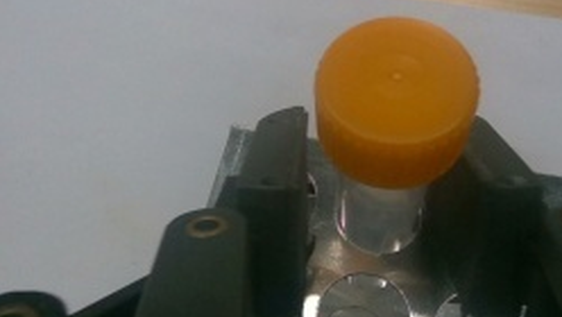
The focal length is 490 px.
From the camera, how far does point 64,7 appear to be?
24.8 centimetres

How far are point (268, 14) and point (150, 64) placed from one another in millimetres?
60

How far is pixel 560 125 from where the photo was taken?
0.199m

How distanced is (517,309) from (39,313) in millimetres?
67

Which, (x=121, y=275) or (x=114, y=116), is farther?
(x=114, y=116)

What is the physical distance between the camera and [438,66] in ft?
0.195

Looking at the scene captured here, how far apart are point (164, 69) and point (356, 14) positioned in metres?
0.093

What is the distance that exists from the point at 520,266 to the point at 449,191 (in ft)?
0.053

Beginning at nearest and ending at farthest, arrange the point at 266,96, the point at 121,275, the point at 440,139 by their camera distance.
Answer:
the point at 440,139
the point at 121,275
the point at 266,96

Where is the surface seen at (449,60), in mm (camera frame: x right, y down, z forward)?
(21, -12, 60)

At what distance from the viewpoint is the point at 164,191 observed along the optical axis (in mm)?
197

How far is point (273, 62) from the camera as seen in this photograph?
0.735 ft

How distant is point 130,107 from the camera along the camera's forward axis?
217mm

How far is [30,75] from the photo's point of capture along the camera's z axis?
0.750 ft

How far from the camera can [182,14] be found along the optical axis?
241 mm

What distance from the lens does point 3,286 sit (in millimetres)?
184

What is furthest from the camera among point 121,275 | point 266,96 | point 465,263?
point 266,96

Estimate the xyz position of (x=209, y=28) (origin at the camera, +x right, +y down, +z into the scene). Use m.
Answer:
(-0.033, -0.061, 0.236)

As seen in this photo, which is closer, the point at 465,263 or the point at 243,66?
the point at 465,263

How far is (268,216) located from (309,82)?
0.500 ft

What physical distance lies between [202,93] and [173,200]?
0.050m

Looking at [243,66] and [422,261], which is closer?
[422,261]

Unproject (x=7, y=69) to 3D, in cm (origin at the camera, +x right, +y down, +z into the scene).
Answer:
(-12.0, -4.0, 23.1)
